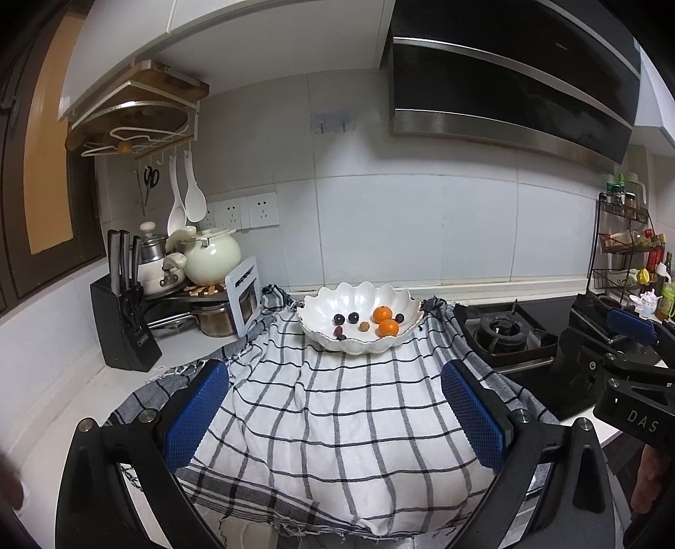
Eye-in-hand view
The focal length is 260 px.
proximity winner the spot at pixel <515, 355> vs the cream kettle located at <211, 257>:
the spot at pixel <515, 355>
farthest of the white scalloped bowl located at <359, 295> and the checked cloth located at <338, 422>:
the white scalloped bowl
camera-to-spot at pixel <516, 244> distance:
650 millimetres
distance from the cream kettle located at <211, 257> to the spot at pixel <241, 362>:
254 millimetres
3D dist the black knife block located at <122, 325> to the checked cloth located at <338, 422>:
483 millimetres
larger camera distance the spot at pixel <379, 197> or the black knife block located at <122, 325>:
the spot at pixel <379, 197>
